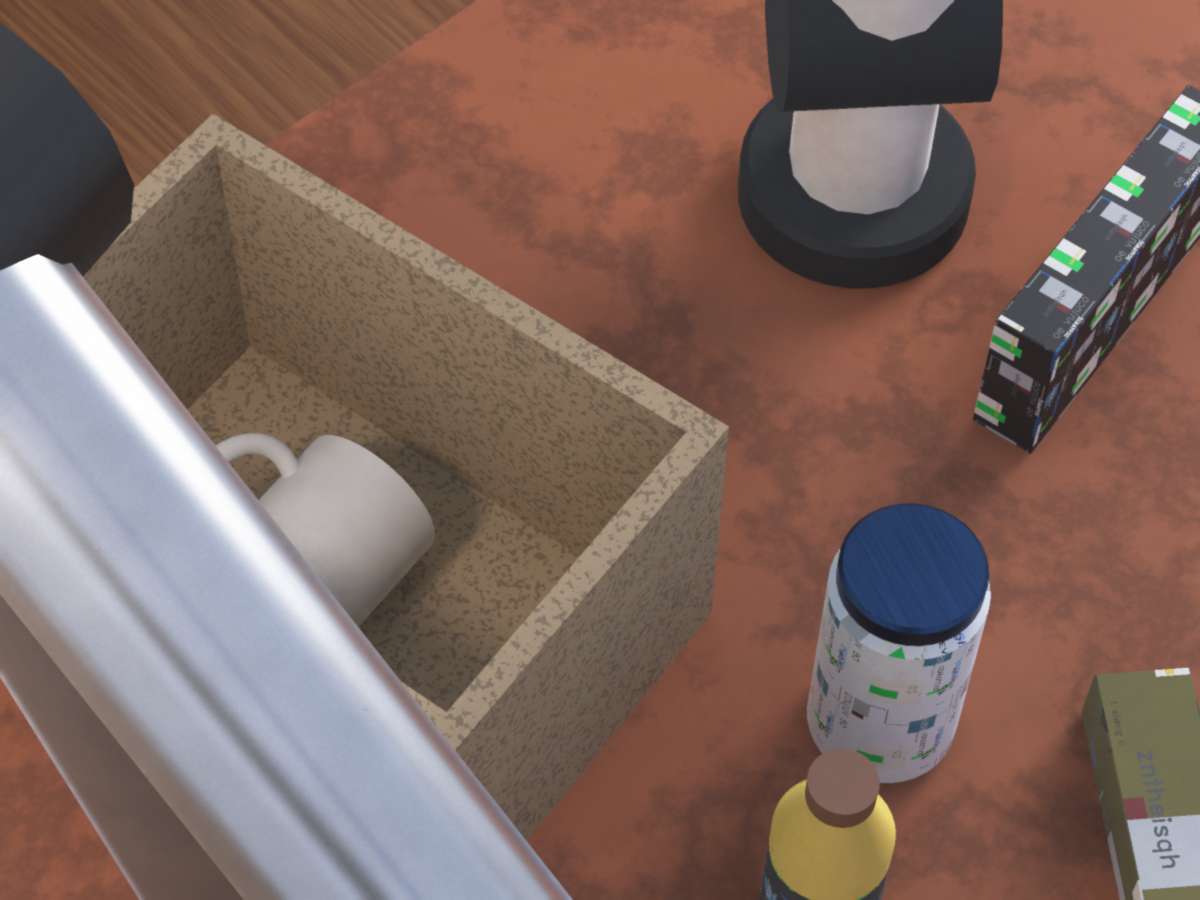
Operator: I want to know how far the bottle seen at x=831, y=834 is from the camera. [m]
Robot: Looks like 1.13 metres.
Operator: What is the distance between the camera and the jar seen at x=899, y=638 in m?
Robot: The jar seen at x=899, y=638 sits about 1.18 metres away.
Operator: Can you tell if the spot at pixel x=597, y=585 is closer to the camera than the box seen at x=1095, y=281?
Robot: Yes
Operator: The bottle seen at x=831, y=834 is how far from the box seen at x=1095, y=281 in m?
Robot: Looks like 0.36 metres.
